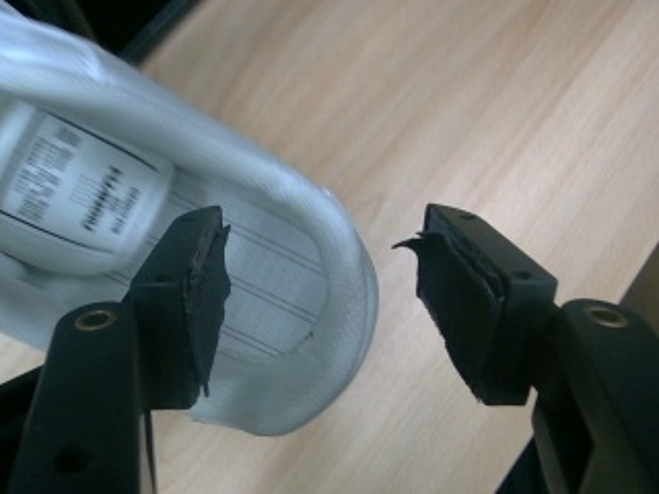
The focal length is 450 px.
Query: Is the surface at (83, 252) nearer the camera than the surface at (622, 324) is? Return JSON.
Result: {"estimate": false}
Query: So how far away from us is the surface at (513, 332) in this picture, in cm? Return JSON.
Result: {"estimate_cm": 8.2}
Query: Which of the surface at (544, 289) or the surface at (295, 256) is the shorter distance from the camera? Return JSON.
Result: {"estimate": "surface at (544, 289)"}
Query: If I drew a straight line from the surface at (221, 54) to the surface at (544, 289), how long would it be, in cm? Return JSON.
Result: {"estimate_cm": 18.4}
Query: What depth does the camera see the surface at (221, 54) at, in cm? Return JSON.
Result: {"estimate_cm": 20.7}
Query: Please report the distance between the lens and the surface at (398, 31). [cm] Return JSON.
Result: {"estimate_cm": 22.4}
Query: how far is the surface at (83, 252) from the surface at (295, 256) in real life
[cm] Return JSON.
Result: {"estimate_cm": 8.7}
